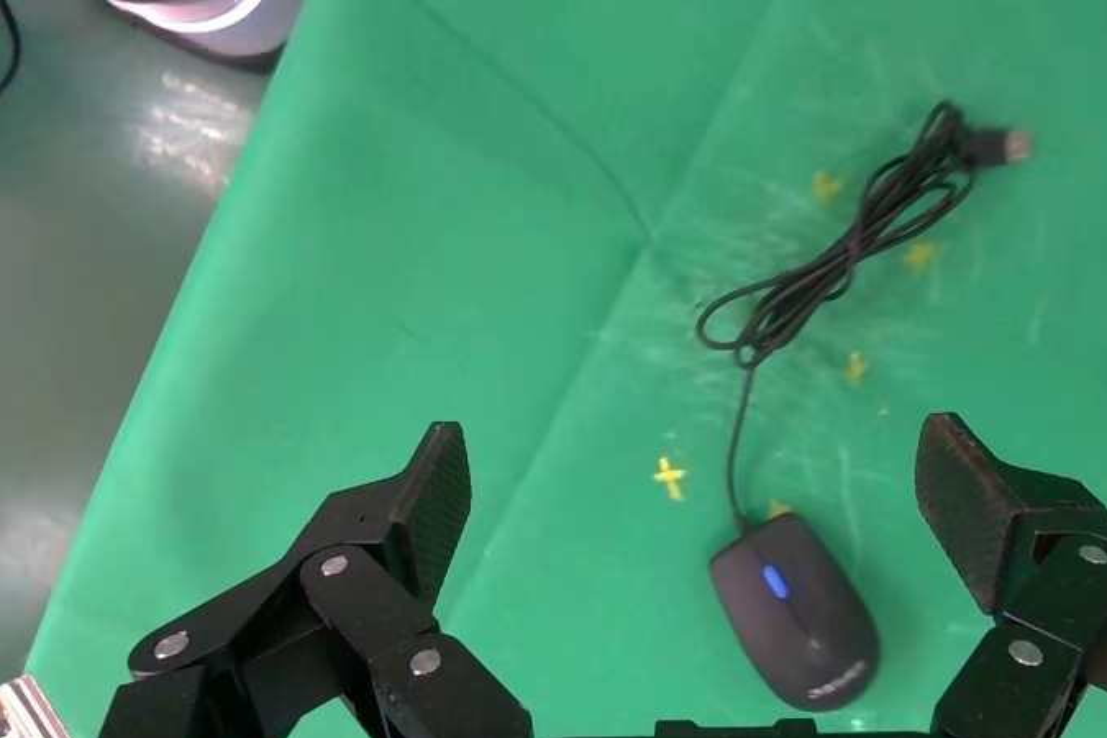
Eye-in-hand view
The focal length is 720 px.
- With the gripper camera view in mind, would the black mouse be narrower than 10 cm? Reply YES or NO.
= YES
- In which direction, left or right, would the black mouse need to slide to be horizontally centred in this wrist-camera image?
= left
